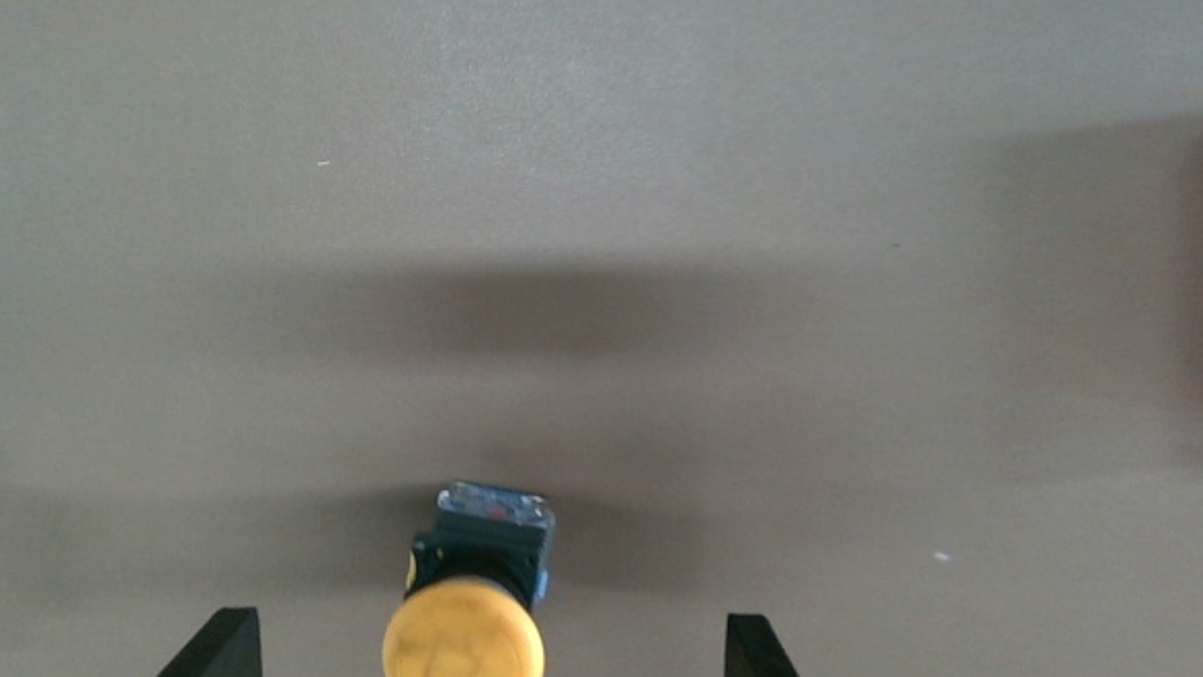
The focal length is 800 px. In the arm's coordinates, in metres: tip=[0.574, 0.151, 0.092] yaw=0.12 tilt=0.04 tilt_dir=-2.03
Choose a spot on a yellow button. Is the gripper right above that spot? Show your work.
Yellow button: pixel (462, 645)
Spot straight below the gripper: (520, 506)
Gap right in the image ≈ -0.011 m
Gap up in the image ≈ -0.014 m
Image right, in the arm's axes = (cos(yaw), sin(yaw)) = (cos(0.12), sin(0.12)) = (0.993, 0.120)
Image up, in the arm's axes = (-sin(yaw), cos(yaw)) = (-0.120, 0.993)
Move = gap right * image right + gap up * image up = -0.011 * (0.993, 0.120) + (-0.014) * (-0.120, 0.993) = (-0.009, -0.015) m
Target = tip + move = (0.574, 0.151) + (-0.009, -0.015) = (0.565, 0.136) m
Length of the move = sqrt((-0.009)^2 + (-0.015)^2) = 0.017 m
Lined up (within 0.02 m)? 0.017 < 0.02, so yes
